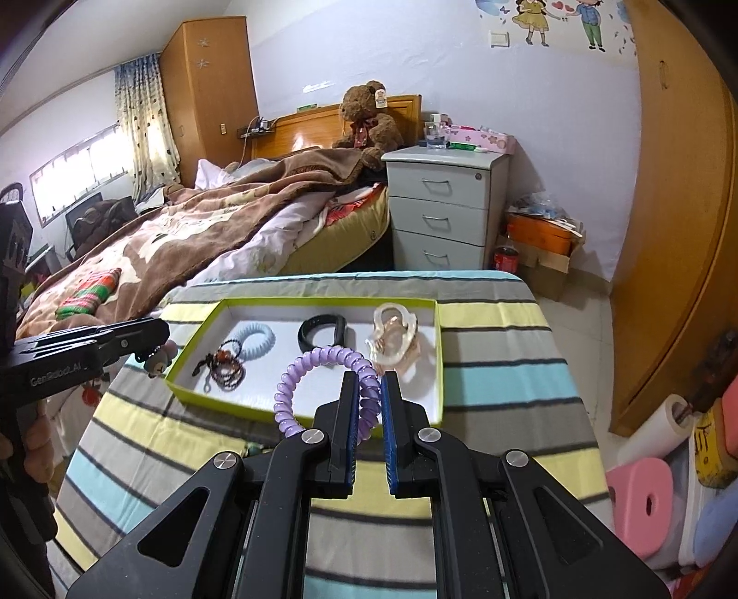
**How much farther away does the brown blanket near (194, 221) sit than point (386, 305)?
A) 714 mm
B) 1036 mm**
A

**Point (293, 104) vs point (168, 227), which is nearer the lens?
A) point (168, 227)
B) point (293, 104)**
A

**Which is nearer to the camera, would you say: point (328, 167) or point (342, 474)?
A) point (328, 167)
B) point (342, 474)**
B

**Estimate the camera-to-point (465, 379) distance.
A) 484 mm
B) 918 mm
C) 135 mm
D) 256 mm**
D

